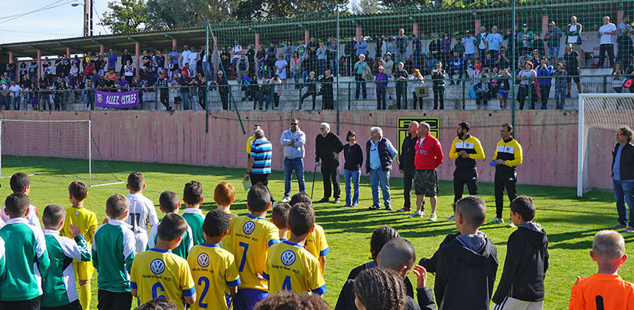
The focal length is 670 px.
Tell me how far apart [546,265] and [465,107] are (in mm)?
15676

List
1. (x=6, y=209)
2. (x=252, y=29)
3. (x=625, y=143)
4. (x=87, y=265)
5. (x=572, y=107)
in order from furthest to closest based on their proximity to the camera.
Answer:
(x=252, y=29) → (x=572, y=107) → (x=625, y=143) → (x=87, y=265) → (x=6, y=209)

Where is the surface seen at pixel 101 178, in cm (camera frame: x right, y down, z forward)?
(-685, 75, 2089)

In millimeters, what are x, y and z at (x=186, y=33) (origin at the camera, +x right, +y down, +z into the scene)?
(-6103, -5661, 31054)

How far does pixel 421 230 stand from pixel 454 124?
32.1 ft

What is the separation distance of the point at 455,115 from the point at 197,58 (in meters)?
13.0

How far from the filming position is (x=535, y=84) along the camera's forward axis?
19.5m

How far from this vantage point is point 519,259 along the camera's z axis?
5014 millimetres

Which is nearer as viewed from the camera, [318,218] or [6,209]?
[6,209]

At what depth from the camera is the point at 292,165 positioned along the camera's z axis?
14.3 m

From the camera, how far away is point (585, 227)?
1177 cm

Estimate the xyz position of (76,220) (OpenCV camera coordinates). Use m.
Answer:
(-2.30, 0.62, 6.25)

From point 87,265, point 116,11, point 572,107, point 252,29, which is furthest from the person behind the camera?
point 116,11

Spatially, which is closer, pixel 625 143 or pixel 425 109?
pixel 625 143

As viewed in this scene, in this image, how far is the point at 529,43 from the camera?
21028 millimetres

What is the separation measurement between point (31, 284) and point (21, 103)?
31144 mm

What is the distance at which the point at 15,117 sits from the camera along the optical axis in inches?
1317

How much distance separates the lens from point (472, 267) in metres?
4.26

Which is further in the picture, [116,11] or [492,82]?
[116,11]

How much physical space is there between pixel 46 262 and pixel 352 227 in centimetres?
721

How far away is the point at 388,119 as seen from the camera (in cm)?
2170

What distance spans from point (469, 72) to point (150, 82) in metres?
15.0

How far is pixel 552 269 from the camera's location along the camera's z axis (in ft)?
28.8
